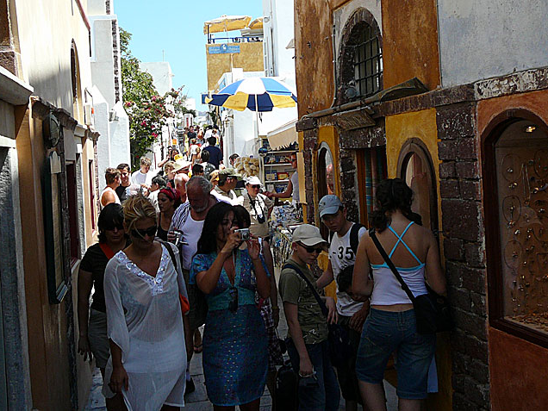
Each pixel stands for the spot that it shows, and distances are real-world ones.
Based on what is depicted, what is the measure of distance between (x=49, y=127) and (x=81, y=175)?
12.9 feet

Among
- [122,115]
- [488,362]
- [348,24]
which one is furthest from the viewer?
[122,115]

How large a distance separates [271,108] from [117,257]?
1072cm

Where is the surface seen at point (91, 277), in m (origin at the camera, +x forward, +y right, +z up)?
(5.24, -1.37, -0.54)

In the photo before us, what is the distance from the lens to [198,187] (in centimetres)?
630

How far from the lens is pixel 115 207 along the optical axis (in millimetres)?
5307

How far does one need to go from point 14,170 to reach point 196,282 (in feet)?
4.68

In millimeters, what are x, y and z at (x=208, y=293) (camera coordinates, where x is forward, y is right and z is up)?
(4657, -432, -583)

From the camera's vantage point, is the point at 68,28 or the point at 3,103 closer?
the point at 3,103

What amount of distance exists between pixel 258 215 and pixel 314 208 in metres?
0.77

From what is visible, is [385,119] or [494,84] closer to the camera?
[494,84]

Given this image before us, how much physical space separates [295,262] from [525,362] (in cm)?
161

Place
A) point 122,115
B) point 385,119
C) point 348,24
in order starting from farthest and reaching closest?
point 122,115 → point 348,24 → point 385,119

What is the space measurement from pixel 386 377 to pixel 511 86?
3591 mm

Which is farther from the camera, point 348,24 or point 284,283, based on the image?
point 348,24

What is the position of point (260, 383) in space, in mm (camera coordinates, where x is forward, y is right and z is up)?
(4715, -90, -1194)

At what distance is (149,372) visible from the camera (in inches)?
172

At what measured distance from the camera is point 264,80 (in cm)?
1418

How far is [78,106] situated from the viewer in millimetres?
10026

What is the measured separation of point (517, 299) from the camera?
468 cm

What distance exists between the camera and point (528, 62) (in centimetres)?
414

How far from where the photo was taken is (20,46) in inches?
185

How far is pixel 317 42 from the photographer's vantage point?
9025 millimetres
